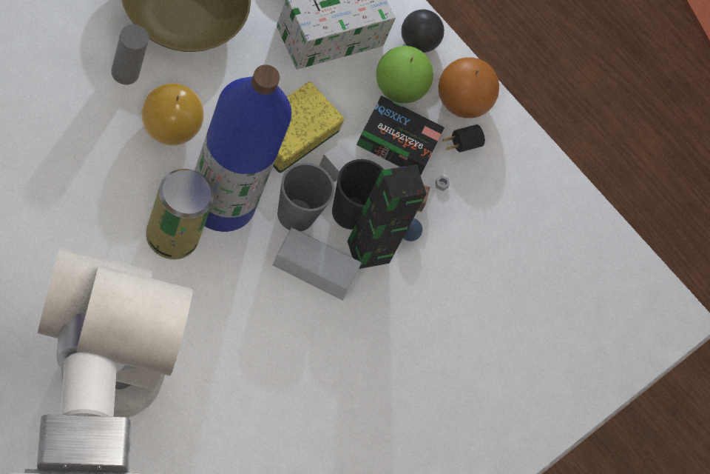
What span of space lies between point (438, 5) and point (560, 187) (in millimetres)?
1023

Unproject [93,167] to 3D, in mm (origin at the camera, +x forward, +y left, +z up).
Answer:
(2842, 325, 87)

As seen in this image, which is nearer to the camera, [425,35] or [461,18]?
[425,35]

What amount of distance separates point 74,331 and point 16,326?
394 millimetres

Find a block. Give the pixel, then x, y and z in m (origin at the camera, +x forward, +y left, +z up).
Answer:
[336,160], at (2.887, 0.024, 0.097)

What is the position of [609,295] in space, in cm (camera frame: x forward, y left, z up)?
(292.2, -32.5, -7.4)

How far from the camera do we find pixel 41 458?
2.289 metres

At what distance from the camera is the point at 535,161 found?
2.986 metres

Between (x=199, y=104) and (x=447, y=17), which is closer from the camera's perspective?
(x=199, y=104)

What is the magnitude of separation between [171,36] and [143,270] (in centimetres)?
61.8

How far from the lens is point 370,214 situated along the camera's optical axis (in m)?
2.771

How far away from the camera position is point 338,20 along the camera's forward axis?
2929 mm

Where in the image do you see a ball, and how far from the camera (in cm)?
(413, 231), 286.9 cm

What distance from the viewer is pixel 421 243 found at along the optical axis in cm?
289.6

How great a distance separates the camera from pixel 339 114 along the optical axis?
114.64 inches

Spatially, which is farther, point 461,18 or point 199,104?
point 461,18

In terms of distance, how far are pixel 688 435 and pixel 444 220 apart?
0.931m

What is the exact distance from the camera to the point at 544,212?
2.955 metres

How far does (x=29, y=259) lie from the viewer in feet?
9.080
